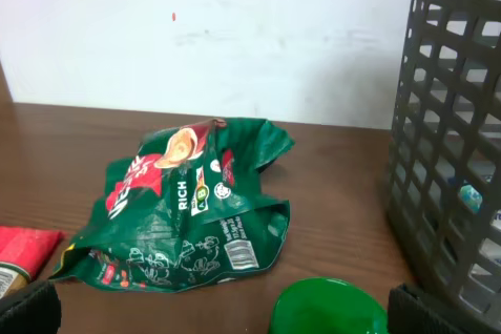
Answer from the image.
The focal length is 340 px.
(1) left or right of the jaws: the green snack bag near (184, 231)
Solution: left
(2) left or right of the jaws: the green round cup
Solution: right
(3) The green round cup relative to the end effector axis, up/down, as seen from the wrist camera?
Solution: down 80 mm
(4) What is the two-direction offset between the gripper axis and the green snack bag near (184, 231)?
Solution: left 30 mm / down 84 mm
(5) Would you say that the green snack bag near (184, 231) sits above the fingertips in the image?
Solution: yes
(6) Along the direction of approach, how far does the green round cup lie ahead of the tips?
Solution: ~55 mm
